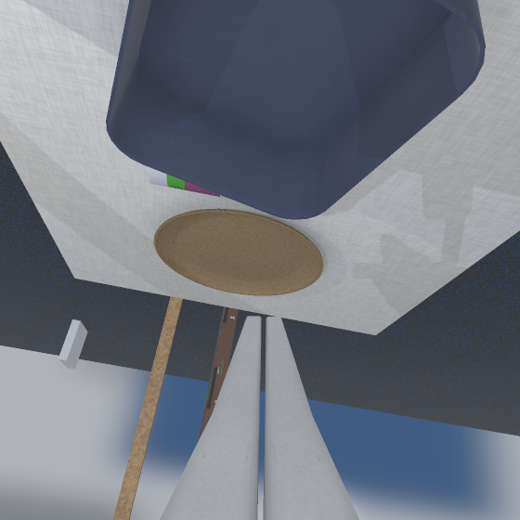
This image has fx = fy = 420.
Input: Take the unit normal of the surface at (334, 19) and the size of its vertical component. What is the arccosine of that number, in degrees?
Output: Around 0°.
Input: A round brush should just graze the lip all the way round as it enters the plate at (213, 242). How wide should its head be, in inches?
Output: Around 8 inches.
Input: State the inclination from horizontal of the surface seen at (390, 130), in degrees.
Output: Around 90°.
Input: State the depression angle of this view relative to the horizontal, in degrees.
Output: Around 28°.
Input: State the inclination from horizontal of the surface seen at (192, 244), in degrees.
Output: Around 0°.
